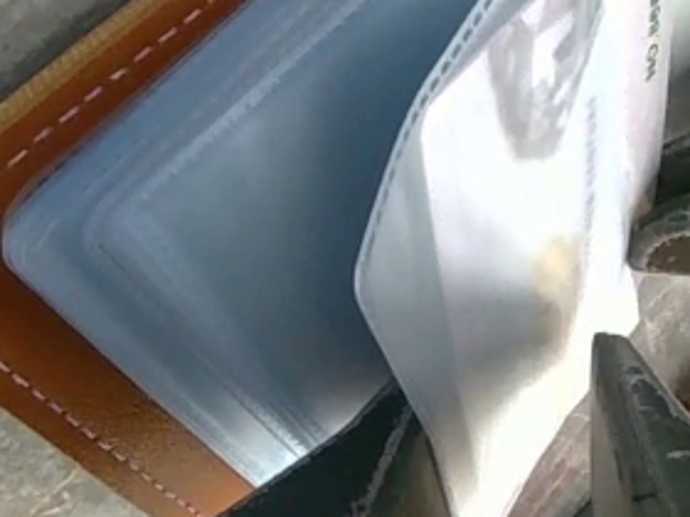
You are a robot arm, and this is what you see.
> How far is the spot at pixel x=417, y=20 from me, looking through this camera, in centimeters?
about 11.4 cm
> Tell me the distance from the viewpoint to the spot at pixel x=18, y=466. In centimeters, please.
about 12.9 cm
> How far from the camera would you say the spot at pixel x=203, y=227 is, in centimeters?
about 11.3 cm
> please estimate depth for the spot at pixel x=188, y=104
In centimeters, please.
about 10.9 cm
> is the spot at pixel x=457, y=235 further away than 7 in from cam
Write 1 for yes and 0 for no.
0
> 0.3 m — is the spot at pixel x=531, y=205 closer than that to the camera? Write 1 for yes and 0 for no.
1
